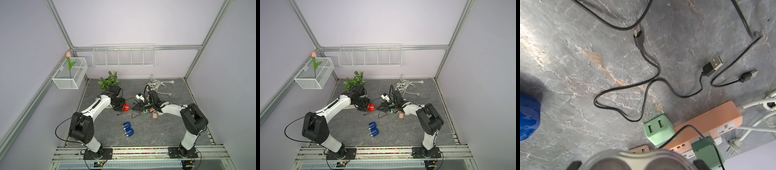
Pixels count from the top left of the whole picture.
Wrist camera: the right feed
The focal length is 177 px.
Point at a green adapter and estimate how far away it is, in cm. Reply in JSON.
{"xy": [659, 128], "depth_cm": 27.6}
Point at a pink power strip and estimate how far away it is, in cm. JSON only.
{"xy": [711, 122], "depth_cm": 31.4}
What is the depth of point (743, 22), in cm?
19.6
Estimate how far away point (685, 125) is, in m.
0.330
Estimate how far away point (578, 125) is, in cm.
24.6
